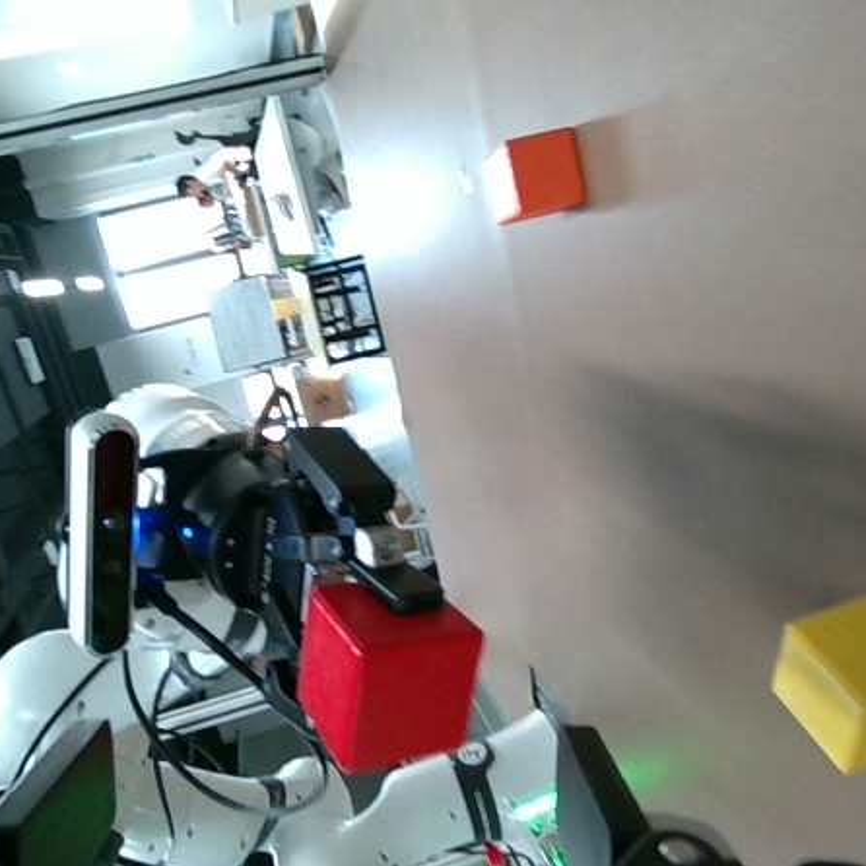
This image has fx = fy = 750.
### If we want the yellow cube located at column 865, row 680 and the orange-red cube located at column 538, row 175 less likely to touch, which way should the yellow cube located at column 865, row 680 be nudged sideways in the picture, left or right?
right

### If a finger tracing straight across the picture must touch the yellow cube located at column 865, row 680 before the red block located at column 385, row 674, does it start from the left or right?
right

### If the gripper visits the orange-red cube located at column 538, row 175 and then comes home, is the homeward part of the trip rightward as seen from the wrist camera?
no

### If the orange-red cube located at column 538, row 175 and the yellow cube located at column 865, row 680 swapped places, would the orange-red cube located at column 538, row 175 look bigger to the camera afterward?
yes

